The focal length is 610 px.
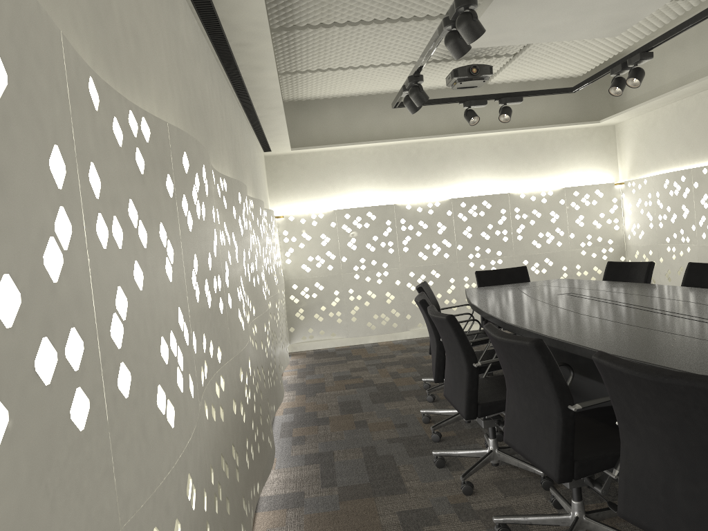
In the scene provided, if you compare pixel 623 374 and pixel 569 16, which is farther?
pixel 569 16

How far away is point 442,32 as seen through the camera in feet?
9.38

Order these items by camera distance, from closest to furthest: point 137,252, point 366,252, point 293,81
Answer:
point 137,252
point 293,81
point 366,252

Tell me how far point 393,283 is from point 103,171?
5.39 m

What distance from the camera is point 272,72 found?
325 cm

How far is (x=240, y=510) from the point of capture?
182 cm

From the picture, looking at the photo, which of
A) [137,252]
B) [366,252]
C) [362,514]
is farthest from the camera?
[366,252]

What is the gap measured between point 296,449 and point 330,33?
8.81 feet

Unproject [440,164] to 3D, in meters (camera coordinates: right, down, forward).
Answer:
(0.90, -1.05, 6.37)

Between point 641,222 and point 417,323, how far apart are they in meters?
2.41

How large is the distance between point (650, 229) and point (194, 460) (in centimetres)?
570

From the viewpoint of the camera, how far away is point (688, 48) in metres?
5.18

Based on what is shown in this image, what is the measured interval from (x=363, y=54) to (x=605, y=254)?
3.44 metres

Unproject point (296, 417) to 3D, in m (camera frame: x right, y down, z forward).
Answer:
(-0.37, 0.97, 3.94)

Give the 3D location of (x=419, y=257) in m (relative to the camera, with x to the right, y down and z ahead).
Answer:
(0.66, -0.08, 6.23)

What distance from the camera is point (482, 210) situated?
6264 mm

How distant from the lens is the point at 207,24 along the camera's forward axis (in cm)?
247

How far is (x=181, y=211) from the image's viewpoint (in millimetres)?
1418

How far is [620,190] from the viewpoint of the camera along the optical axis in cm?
638

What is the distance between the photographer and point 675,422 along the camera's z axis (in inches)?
54.0

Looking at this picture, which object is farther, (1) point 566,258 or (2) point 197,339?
(1) point 566,258

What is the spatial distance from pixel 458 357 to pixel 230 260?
1.05 metres

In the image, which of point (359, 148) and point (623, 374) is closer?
point (623, 374)
